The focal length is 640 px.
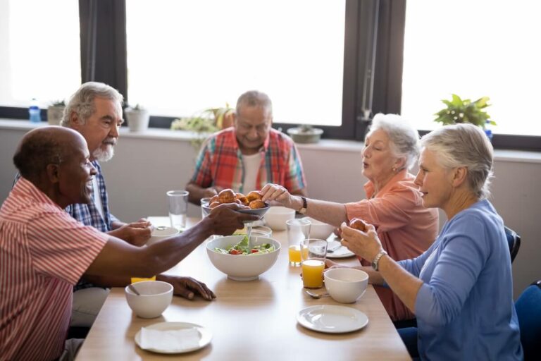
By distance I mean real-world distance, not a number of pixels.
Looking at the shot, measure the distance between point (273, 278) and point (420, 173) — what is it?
632 millimetres

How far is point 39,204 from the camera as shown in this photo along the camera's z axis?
1795 millimetres

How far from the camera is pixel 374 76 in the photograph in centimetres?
402

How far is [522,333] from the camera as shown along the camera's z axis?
212cm

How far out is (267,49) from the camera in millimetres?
4160

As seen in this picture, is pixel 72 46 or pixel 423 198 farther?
pixel 72 46

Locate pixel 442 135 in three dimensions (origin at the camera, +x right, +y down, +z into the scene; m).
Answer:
(0.56, -0.15, 2.09)

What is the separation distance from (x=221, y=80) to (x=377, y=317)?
2637 mm

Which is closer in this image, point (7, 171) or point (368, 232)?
point (368, 232)

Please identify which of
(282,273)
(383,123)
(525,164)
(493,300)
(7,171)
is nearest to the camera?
(493,300)

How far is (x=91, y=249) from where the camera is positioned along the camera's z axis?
1776mm

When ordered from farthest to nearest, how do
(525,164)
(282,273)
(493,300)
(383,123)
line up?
(525,164) > (383,123) > (282,273) > (493,300)

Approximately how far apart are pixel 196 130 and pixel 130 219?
0.77 m

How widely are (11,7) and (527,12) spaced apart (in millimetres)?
3414

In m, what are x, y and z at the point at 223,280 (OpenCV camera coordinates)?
(-0.16, 0.35, 2.26)

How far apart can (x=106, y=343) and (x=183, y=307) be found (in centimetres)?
32

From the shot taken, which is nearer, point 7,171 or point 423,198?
point 423,198

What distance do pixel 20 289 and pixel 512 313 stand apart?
1.49m

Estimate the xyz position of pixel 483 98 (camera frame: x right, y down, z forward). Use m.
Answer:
(1.22, -0.47, 3.70)

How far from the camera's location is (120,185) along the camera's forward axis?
4258 millimetres

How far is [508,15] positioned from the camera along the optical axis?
3.76 m

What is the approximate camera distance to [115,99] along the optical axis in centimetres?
294

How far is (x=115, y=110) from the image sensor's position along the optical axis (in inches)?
115
